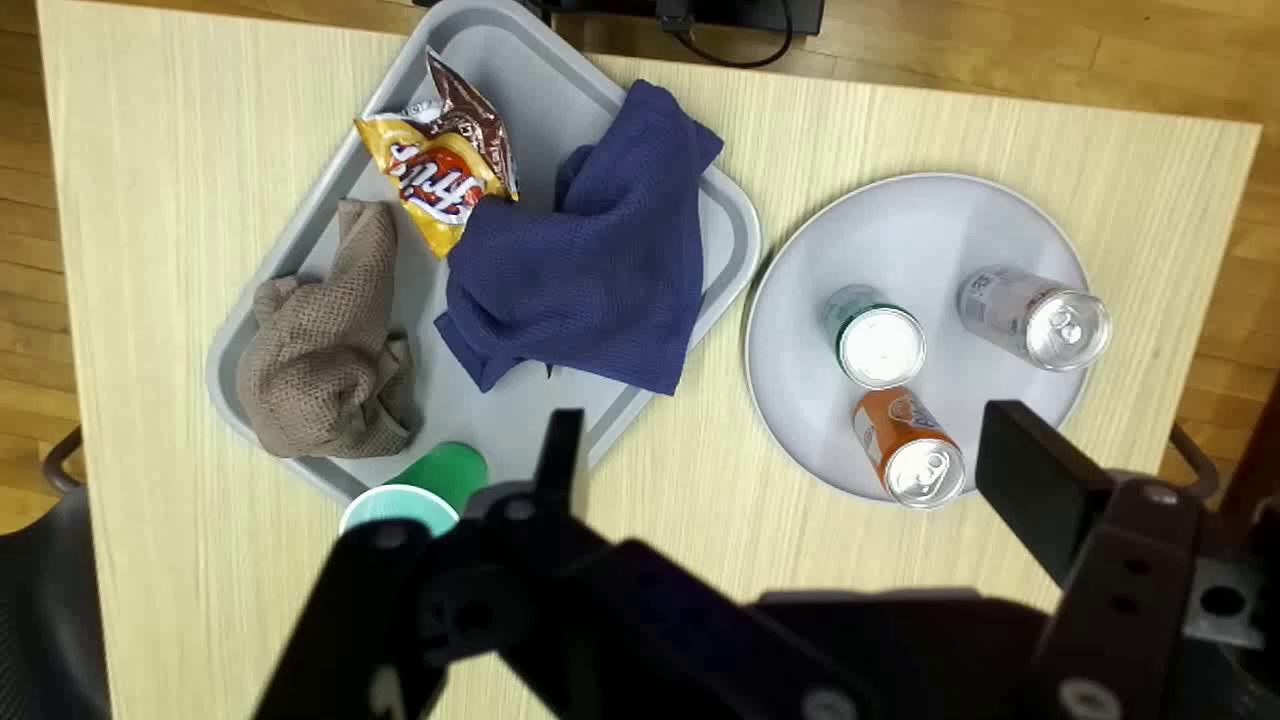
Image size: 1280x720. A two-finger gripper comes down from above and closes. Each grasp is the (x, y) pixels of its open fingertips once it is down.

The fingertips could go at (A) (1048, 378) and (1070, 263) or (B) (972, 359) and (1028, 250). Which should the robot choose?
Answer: A

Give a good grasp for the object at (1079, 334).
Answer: [[1010, 369], [1071, 269]]

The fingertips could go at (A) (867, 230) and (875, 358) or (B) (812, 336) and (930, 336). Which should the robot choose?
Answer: B

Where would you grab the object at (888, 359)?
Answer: [[829, 375], [912, 296]]

